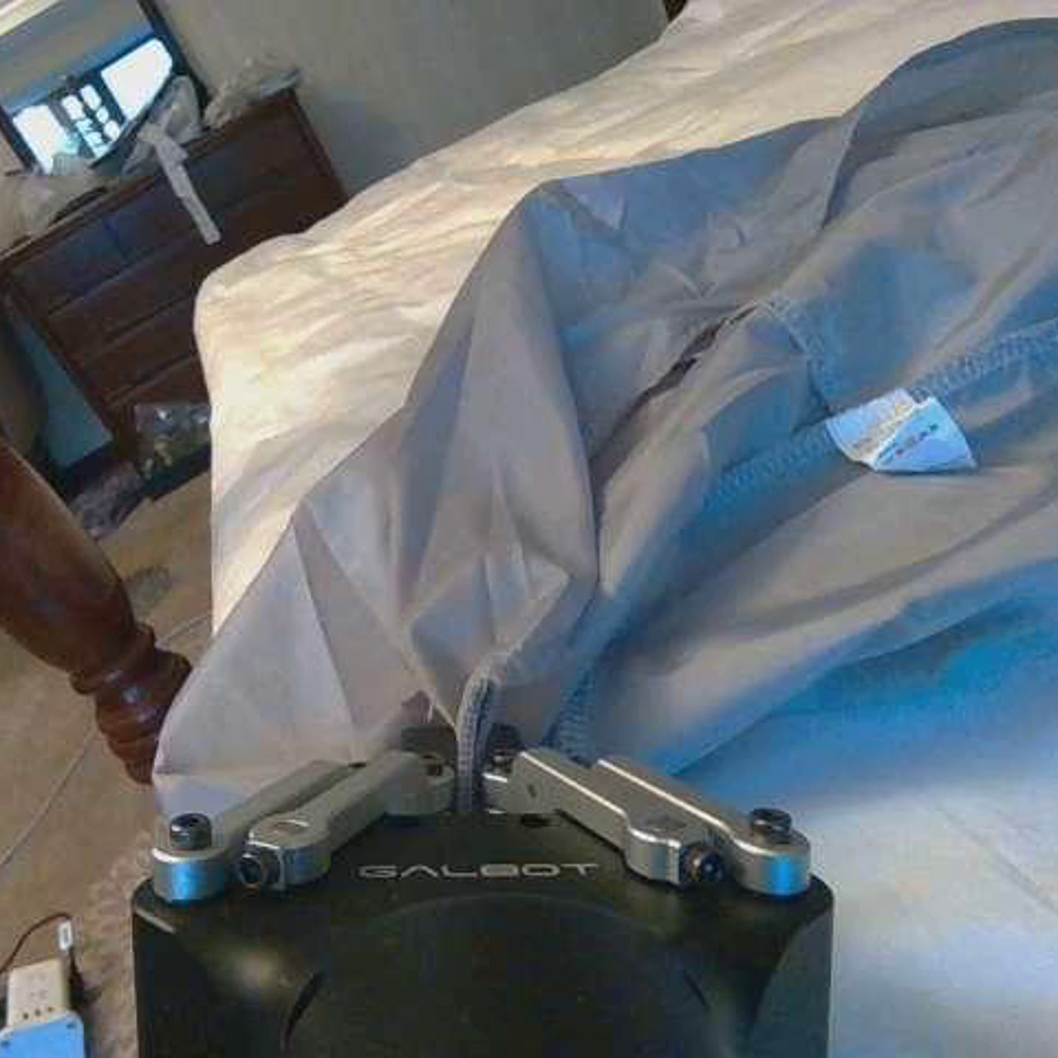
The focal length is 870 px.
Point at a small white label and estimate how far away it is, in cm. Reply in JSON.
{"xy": [898, 435], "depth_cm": 25.2}
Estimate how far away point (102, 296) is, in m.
2.960
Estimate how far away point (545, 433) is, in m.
0.285
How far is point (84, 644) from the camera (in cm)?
68.3
